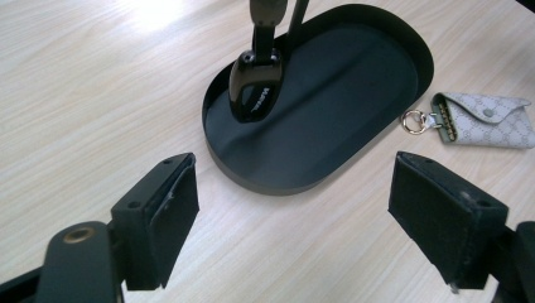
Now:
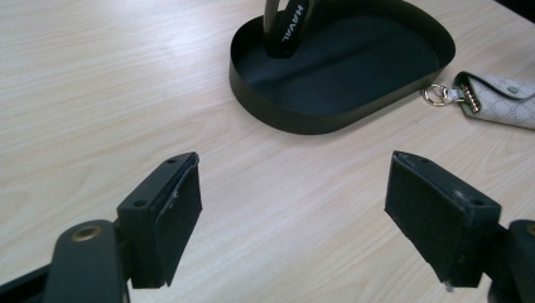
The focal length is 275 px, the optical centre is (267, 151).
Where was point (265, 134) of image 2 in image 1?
[249, 202]
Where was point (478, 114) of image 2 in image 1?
[455, 142]
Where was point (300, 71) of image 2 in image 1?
[278, 116]
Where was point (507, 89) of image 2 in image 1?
[483, 112]
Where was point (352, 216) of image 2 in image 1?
[336, 277]
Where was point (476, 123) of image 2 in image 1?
[452, 148]
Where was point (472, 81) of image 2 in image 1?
[449, 104]
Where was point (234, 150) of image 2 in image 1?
[221, 226]
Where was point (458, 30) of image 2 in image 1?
[438, 28]
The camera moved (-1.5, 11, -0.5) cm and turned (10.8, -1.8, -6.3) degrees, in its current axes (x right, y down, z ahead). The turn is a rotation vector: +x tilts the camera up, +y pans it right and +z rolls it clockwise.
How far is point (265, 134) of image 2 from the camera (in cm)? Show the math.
Match in image 1: (249, 202)
Lens distortion: small
Without the rotation = (249, 202) rotated by (-10.8, 1.8, 6.3) degrees = (248, 256)
Disparity in y = 256 - 134 = 122 px
Pixels from centre = 256 - 151 = 105 px
Depth = (focal length × move down - pixels from centre × move ahead) / disparity = (275 × 11 - 105 × (-0.5)) / 122 = (3025 - (-52.5)) / 122 = 3077.5 / 122 = 25.2 cm
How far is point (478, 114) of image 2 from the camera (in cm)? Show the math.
Match in image 1: (455, 142)
Lens distortion: small
Without the rotation = (455, 142) rotated by (-10.8, 1.8, 6.3) degrees = (469, 217)
Disparity in y = 217 - 114 = 103 px
Pixels from centre = 217 - 151 = 66 px
Depth = (focal length × move down - pixels from centre × move ahead) / disparity = (275 × 11 - 66 × (-0.5)) / 103 = (3025 - (-33)) / 103 = 3058 / 103 = 29.7 cm
